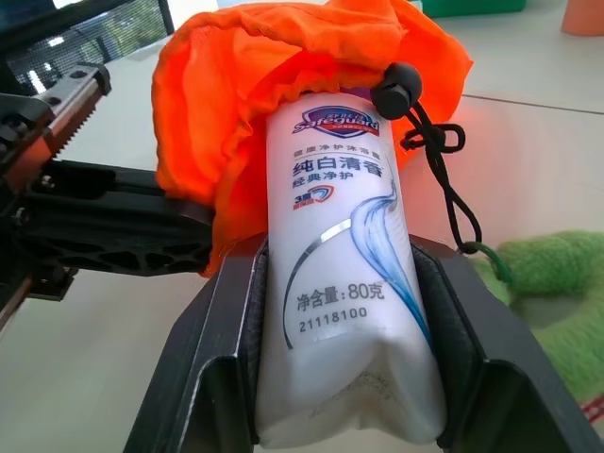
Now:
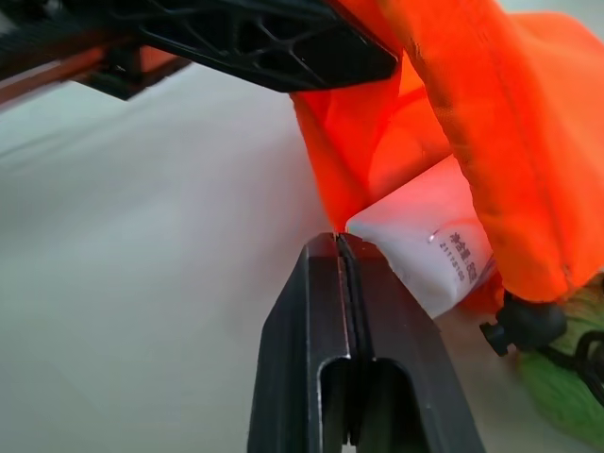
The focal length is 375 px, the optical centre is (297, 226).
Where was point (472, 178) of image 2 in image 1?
moved
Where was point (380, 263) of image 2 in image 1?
on the gripper
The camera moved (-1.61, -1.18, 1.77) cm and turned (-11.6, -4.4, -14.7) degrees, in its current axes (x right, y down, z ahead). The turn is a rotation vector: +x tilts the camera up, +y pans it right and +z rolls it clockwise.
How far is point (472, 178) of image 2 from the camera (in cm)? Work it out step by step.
Match in image 1: it moved, so can't triangulate
Estimated depth ≈ 8.1 cm
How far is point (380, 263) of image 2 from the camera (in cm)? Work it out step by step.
Match in image 1: it moves with the camera, so can't triangulate
Estimated depth ≈ 7.5 cm
